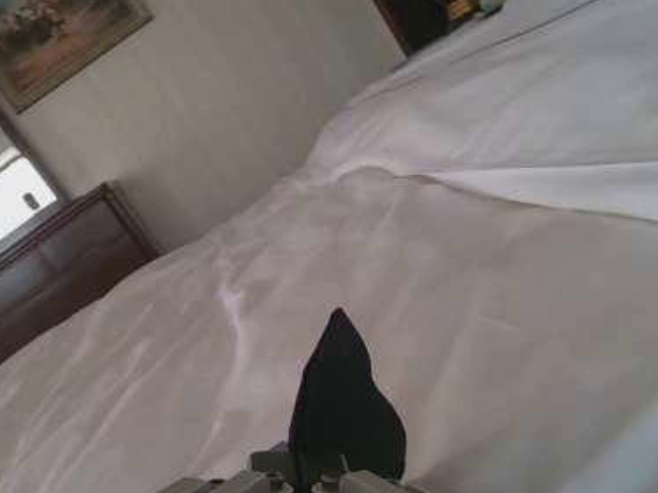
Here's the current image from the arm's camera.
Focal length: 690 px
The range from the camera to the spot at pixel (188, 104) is 10.8 feet.
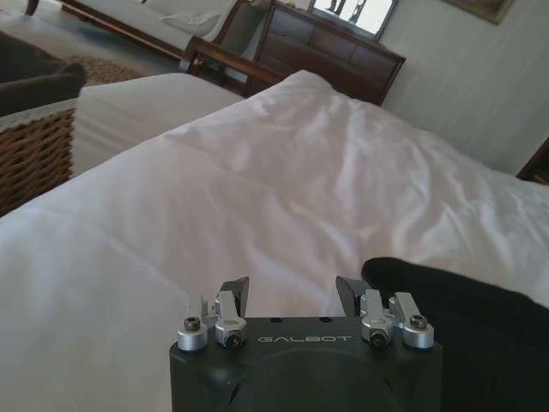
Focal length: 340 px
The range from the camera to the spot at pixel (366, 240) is 1.4 feet.
